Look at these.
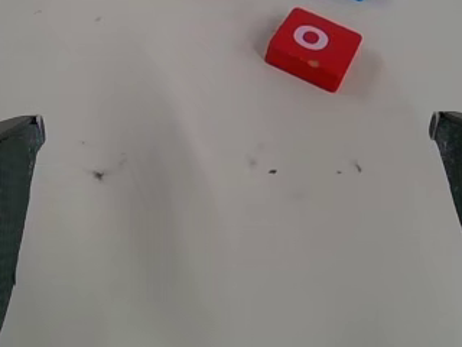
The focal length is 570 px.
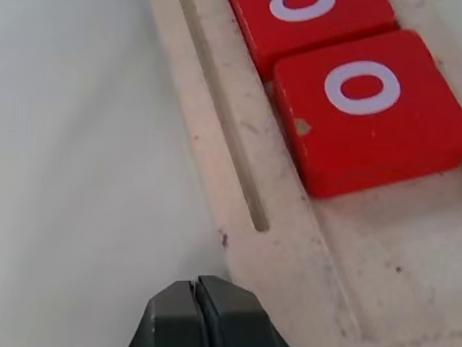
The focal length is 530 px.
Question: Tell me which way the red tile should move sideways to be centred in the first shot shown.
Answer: left

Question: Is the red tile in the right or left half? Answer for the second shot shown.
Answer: right

